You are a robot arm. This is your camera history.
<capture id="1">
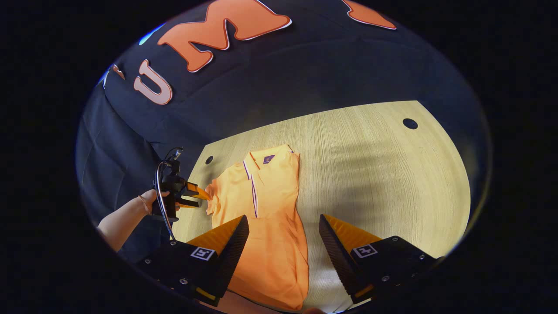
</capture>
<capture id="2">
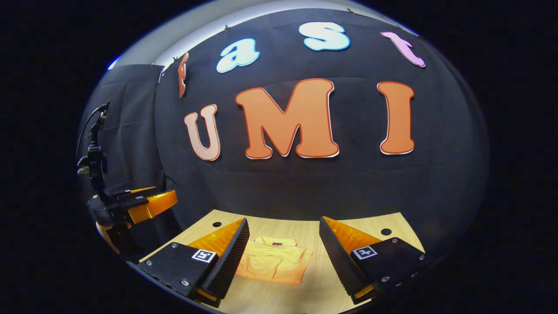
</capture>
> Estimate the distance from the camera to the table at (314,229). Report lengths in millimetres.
565 mm
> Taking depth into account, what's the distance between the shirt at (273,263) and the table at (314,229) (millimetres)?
272 mm
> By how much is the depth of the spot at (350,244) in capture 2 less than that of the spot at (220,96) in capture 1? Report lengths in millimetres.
352 mm
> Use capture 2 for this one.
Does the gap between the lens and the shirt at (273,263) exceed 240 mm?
Yep
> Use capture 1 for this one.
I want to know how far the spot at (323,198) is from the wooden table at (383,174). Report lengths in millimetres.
166 mm
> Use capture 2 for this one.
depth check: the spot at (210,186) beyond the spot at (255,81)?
Yep
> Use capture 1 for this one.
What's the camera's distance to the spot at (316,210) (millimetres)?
297 mm
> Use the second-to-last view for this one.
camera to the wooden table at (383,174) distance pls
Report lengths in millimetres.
269 mm
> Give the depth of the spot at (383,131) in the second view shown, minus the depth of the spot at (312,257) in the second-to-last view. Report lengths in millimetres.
168 mm
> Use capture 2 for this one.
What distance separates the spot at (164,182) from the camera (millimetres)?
779 mm
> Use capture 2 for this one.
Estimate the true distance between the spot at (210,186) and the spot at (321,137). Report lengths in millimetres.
666 mm
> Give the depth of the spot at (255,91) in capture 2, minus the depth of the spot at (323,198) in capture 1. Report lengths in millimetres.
178 mm
